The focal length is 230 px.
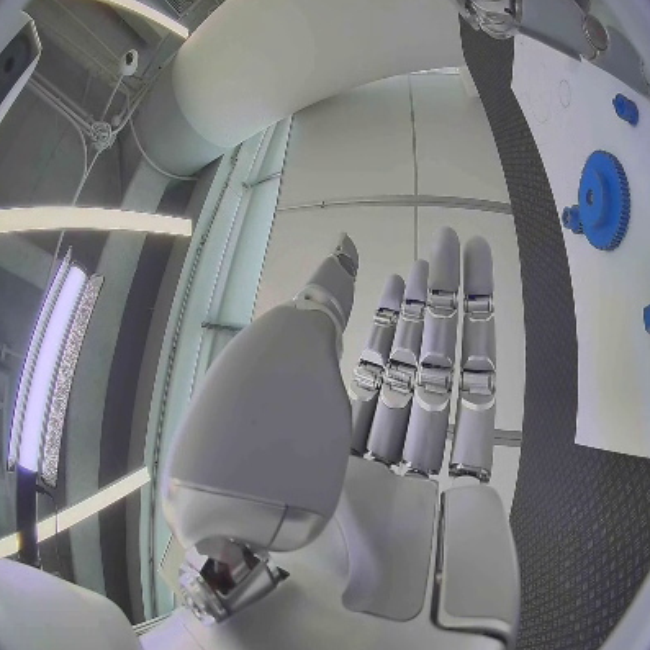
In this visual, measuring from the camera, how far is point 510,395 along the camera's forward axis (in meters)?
0.767

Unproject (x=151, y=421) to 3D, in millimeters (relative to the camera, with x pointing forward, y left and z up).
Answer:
(1288, 1287, -576)

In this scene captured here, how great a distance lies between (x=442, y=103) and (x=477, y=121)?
0.803 ft

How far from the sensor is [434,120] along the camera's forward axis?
1.051 metres

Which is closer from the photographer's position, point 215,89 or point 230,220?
point 215,89

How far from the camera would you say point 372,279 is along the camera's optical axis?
1.047m

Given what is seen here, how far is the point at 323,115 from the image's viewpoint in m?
1.391

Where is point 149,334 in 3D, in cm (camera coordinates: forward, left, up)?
(141.3, 136.7, -6.1)

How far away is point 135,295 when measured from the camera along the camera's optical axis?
1.410 meters

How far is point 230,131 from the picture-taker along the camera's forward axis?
4.075 feet

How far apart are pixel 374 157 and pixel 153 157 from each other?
1.658m

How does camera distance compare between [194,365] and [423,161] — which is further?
[194,365]

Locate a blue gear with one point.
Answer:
[601, 198]

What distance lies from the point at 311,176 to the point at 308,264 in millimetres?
527

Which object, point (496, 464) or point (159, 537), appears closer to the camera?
point (496, 464)

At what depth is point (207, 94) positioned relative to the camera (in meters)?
0.993

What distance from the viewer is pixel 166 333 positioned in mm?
1325

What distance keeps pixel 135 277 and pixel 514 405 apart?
256.9 centimetres
